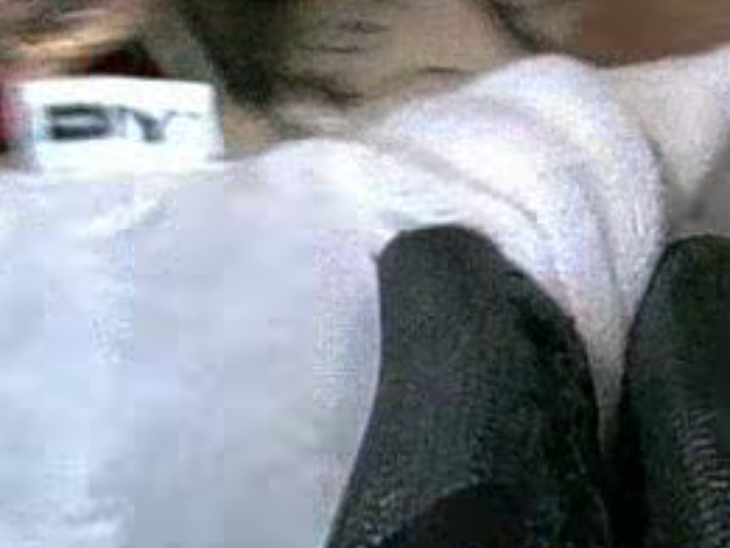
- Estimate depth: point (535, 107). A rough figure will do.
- approximately 112 millimeters
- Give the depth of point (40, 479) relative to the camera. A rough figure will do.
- approximately 99 millimeters
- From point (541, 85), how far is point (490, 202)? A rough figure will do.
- approximately 18 millimeters
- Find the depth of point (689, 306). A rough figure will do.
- approximately 83 millimeters
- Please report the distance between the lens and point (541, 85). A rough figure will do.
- approximately 115 millimeters
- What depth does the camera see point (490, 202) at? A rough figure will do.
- approximately 105 millimeters
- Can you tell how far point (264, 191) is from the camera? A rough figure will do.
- approximately 110 millimeters
